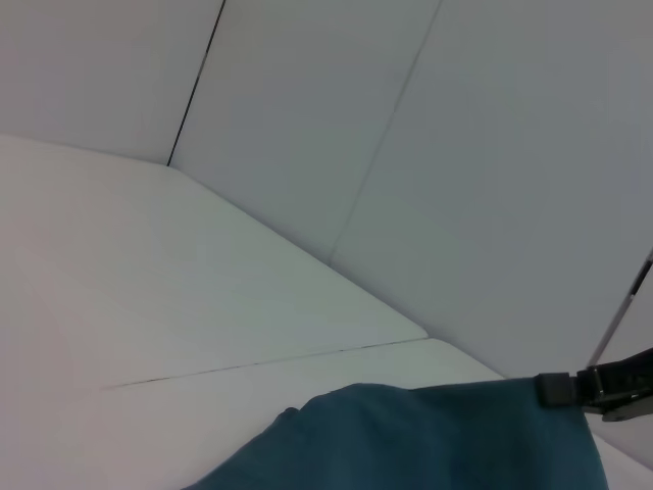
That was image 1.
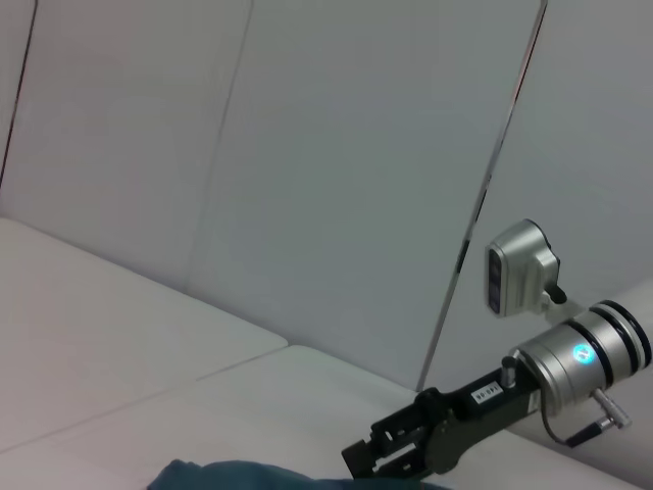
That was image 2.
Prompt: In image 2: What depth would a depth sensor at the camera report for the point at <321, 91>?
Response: 84.3 cm

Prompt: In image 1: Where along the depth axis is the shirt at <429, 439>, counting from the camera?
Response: 44.3 cm

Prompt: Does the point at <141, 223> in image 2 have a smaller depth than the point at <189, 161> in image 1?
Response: yes

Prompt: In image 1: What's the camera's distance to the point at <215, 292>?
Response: 65.2 cm

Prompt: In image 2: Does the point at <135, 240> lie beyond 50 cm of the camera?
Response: yes

